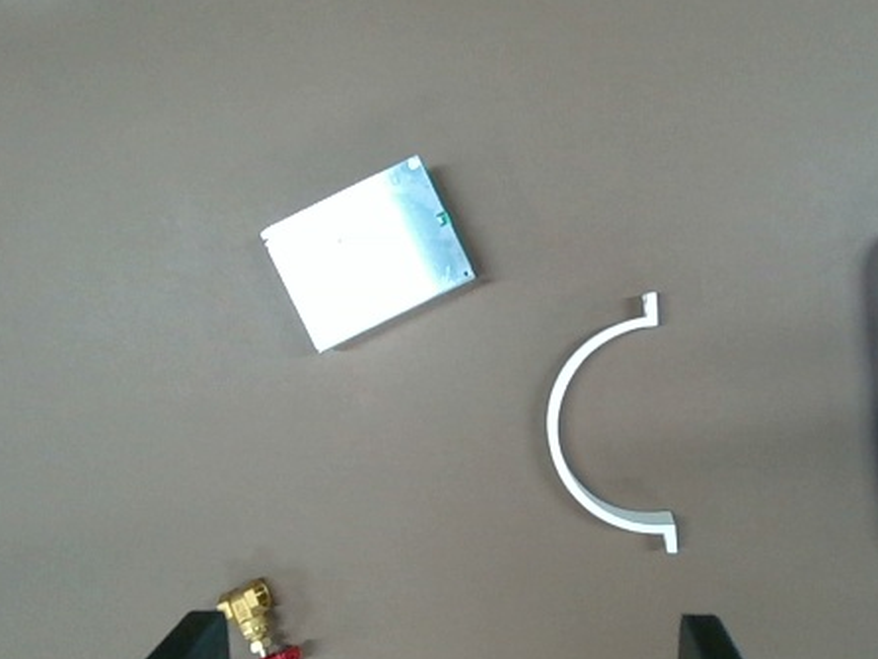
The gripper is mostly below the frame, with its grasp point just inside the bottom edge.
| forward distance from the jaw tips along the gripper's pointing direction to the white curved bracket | 0.416 metres |
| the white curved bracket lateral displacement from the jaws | 0.117 metres right |
